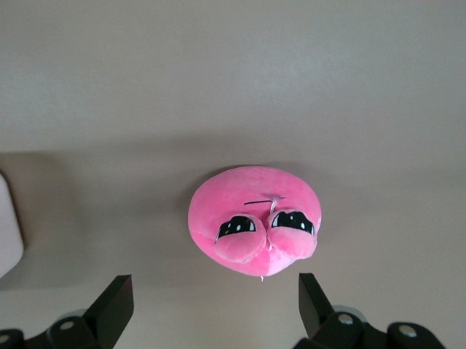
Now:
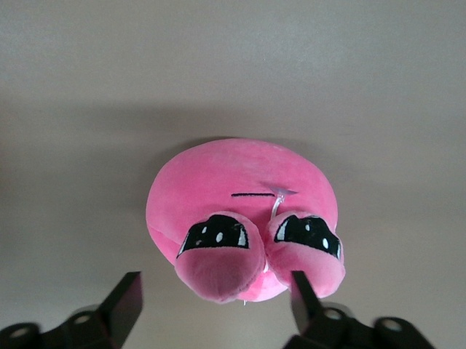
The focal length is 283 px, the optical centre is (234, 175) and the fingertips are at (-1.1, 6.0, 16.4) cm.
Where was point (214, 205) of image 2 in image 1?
[233, 211]
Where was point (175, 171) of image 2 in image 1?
[206, 192]
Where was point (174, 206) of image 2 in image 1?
[207, 215]
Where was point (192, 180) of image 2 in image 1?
[220, 197]
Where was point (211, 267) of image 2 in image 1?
[235, 243]
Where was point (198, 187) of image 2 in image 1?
[222, 201]
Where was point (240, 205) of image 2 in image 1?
[250, 209]
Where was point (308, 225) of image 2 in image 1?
[292, 216]
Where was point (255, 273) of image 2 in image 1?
[261, 244]
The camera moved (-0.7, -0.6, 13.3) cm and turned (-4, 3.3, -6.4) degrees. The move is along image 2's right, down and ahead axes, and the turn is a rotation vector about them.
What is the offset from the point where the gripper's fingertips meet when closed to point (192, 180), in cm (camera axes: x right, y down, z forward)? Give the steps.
Same point in image 1: (220, 197)
Lens distortion: small
With the camera's turn undone = (220, 197) rotated by (4, -3.3, 6.4) degrees = (202, 175)
Parallax in x = 202 - 192 = 10 px
Pixels from centre = 202 - 234 = -32 px
Depth = (focal length * move right - pixels from centre * move ahead) / parallax = (283 * (-0.7) - (-32) * 13.3) / 10 = (-198.1 - (-425.6)) / 10 = 227.5 / 10 = 22.8 cm
Right of the camera = (x - centre x) * depth / focal length = (192 - 234) * 22.8 / 283 = -3.4 cm
Down from the camera = (y - centre y) * depth / focal length = (180 - 175) * 22.8 / 283 = 0.4 cm
Offset = (right, down, depth) - fingertips = (-3.4, 0.4, 22.8) - (-1.1, 6.0, 16.4) = (-2.3, -5.6, 6.4) cm
Would closing now pinch that exact spot? no
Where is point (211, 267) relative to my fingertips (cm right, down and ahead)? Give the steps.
Same point in image 1: (235, 243)
Lens distortion: small
With the camera's turn undone = (235, 243) rotated by (4, -3.3, 6.4) degrees = (212, 221)
Parallax in y = 221 - 267 = -46 px
Pixels from centre = 221 - 175 = 46 px
Depth = (focal length * move down - pixels from centre * move ahead) / parallax = (283 * (-0.6) - 46 * 13.3) / (-46) = (-169.8 - 611.8) / (-46) = -781.6 / (-46) = 17.0 cm
Right of the camera = (x - centre x) * depth / focal length = (211 - 234) * 17.0 / 283 = -1.4 cm
Down from the camera = (y - centre y) * depth / focal length = (267 - 175) * 17.0 / 283 = 5.5 cm
Offset = (right, down, depth) - fingertips = (-1.4, 5.5, 17.0) - (-1.1, 6.0, 16.4) = (-0.3, -0.5, 0.6) cm
Would closing now pinch that exact spot? maybe
